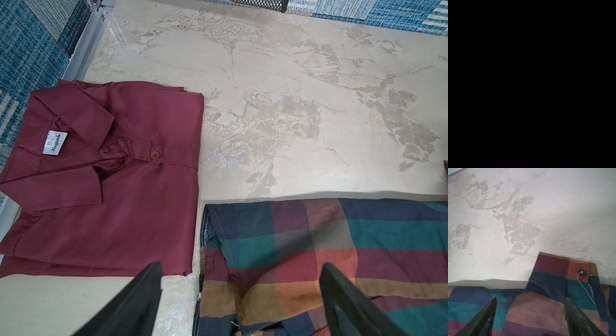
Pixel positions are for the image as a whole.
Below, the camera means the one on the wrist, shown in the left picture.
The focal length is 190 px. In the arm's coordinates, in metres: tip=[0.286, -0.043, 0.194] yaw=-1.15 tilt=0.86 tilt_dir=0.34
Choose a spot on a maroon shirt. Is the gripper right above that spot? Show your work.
Maroon shirt: at (111, 192)
Spot straight below the gripper: (227, 259)
Error right in the image ≈ -0.153 m
Error up in the image ≈ 0.078 m
Image right, in the arm's axes = (cos(yaw), sin(yaw)) = (cos(-1.15), sin(-1.15)) = (0.408, -0.913)
Image up, in the arm's axes = (-sin(yaw), cos(yaw)) = (0.913, 0.408)
Move = error right × image right + error up × image up = -0.153 × (0.408, -0.913) + 0.078 × (0.913, 0.408) = (0.009, 0.172) m
Target = tip + move = (0.286, -0.043) + (0.009, 0.172) = (0.295, 0.129) m
Distance to move = √(0.009² + 0.172²) = 0.172 m
Lined up (within 0.02 m)? 0.172 ≥ 0.02, so no
